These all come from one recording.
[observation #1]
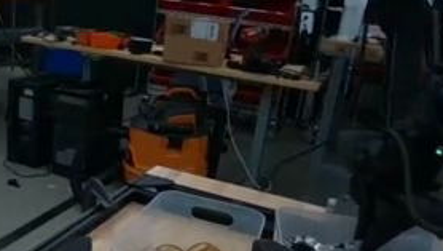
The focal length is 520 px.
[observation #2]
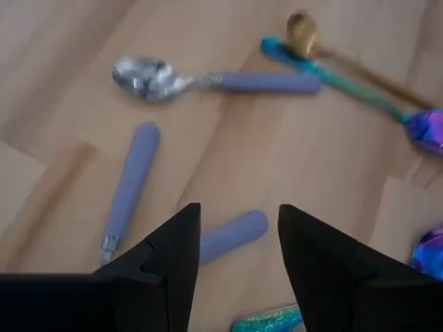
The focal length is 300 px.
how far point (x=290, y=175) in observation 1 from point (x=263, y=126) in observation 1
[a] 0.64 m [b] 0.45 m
b
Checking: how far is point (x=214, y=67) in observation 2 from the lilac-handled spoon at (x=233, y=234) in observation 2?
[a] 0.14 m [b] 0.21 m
a
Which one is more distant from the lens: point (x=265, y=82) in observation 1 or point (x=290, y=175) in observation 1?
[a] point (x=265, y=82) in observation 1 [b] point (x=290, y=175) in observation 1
b
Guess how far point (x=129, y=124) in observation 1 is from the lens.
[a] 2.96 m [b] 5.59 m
a
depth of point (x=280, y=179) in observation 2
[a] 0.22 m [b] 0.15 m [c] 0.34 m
a
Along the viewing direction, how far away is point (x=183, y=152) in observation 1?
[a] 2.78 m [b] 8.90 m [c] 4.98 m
a
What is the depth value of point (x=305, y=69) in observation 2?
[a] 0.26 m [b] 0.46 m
a
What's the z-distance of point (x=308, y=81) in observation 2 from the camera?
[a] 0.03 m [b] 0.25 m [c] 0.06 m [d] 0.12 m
b
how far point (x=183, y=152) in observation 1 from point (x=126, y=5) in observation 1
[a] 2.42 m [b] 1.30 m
a
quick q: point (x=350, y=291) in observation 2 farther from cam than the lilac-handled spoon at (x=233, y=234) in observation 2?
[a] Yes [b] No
b
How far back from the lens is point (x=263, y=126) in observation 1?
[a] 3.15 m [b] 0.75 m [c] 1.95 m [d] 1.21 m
a
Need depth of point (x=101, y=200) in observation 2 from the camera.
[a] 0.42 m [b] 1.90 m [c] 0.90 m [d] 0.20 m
d
